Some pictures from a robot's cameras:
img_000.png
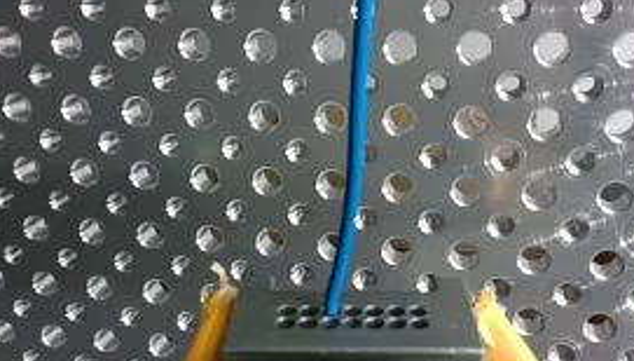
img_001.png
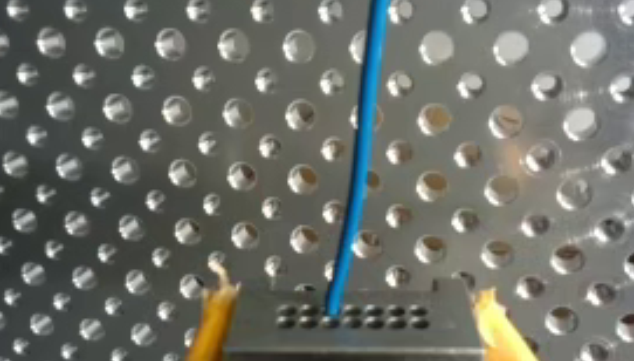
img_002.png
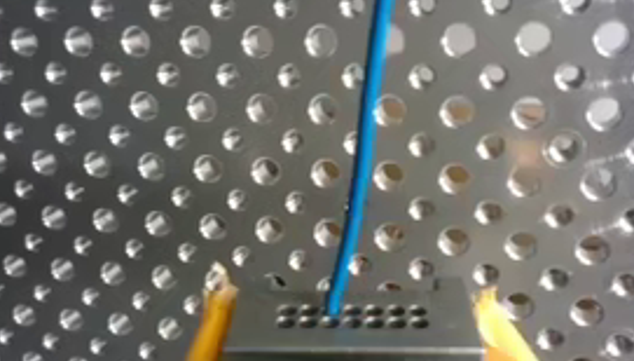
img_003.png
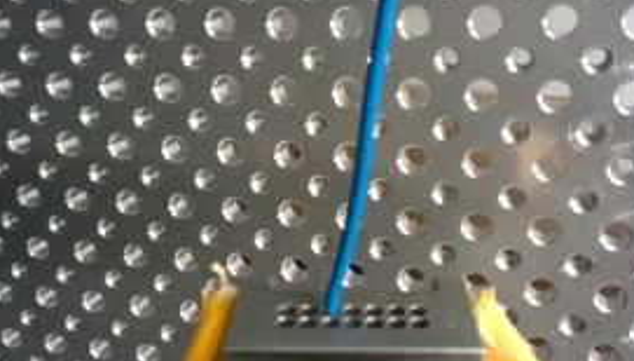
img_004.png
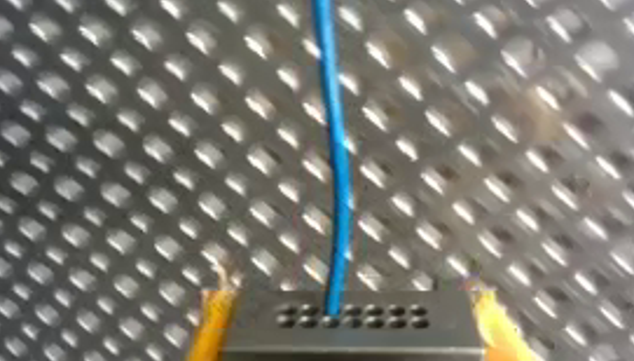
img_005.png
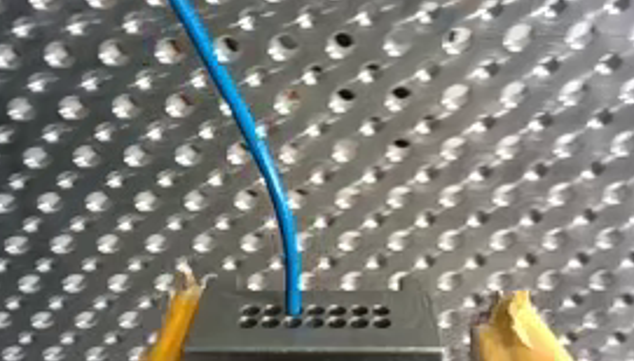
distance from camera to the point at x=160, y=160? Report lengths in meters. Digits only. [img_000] 0.221
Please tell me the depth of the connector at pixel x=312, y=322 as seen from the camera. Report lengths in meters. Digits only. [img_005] 0.124
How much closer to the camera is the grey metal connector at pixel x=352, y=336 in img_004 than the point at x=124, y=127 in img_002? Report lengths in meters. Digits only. 0.118
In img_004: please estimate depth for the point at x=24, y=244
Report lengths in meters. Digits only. 0.287
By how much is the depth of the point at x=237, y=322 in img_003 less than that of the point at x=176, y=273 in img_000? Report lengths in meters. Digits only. 0.109
